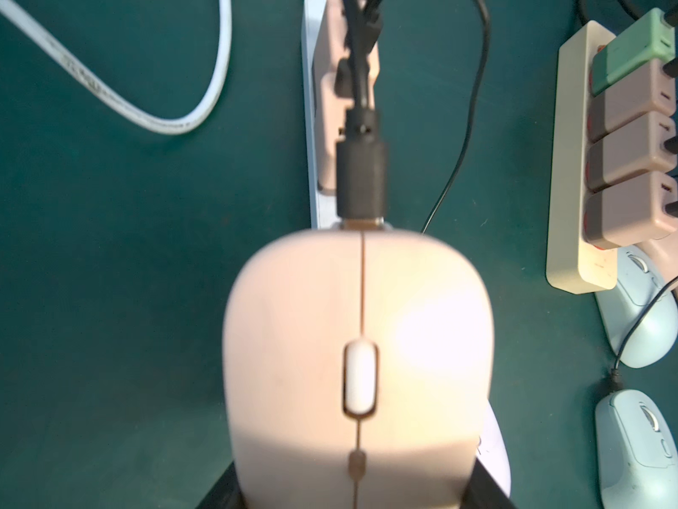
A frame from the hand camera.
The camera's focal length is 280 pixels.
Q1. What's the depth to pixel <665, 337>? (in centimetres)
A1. 22.5 cm.

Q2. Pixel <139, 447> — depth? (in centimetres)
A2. 15.1 cm.

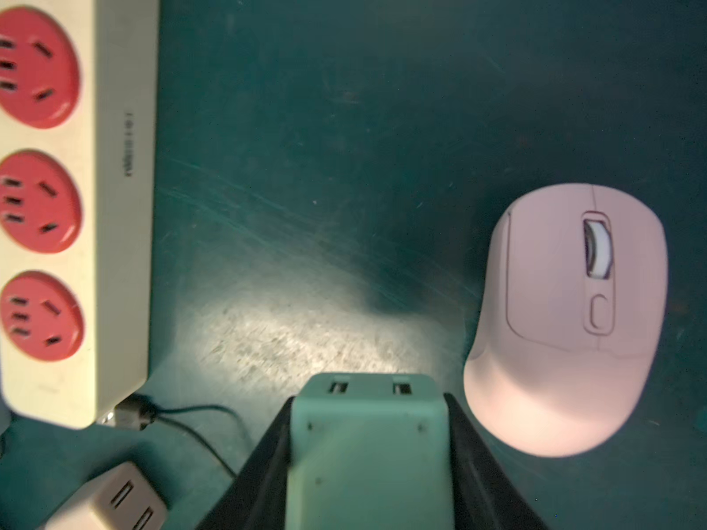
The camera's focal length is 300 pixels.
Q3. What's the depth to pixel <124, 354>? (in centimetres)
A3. 14.6 cm.

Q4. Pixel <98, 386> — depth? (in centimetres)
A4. 13.6 cm.

